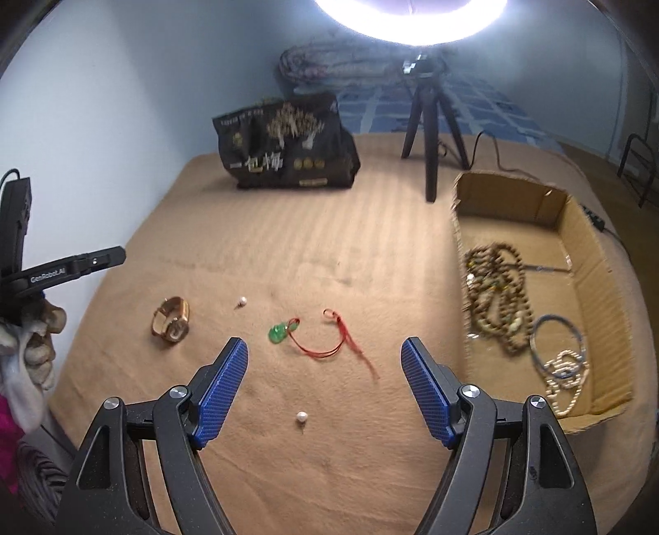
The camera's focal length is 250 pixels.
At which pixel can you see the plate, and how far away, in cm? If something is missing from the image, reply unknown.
unknown
I'd like the distance from the camera to the red-corded green pendant. If something is missing from the image, reply unknown.
The camera is 24.1 centimetres from the red-corded green pendant.
Give the pixel coordinates of a tan ribbed blanket. If something is missing from the image, reply unknown.
(288, 231)
Checking: how far is the surface at (131, 380) from my camera right now?
Looks like 24.0 centimetres.
How far is the small white pearl at (302, 417) from where the picture was taken? If something is missing from the image, reply unknown.
18.4 centimetres, roughly.
Where in the image do you see the black printed bag, and how far from the camera (in cm)? If something is missing from the image, reply unknown.
(288, 144), 34.8 centimetres
